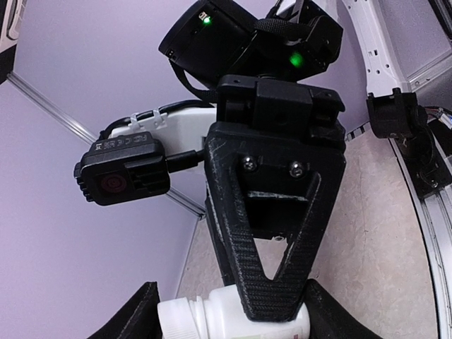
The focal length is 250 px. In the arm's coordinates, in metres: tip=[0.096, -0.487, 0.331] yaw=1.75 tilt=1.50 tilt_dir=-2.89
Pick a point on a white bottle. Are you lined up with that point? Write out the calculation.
White bottle: pixel (217, 317)
Going straight down, the gripper lands: below the picture
Offset right in the picture ≈ 0.004 m
Offset up in the picture ≈ -0.016 m (as if seen from straight overhead; perspective puts the point's pixel above the landing spot)
Picture right, in the arm's axes = (cos(yaw), sin(yaw)) = (cos(1.75), sin(1.75)) = (-0.178, 0.984)
Picture up, in the arm's axes = (-sin(yaw), cos(yaw)) = (-0.984, -0.178)
Move = offset right × picture right + offset up × picture up = 0.004 × (-0.178, 0.984) + (-0.016) × (-0.984, -0.178) = (0.015, 0.007) m
Goal = tip + move = (0.096, -0.487) + (0.015, 0.007) = (0.111, -0.480) m
Distance to move = √(0.015² + 0.007²) = 0.017 m
Lined up (within 0.02 m)? 0.017 < 0.02, so yes
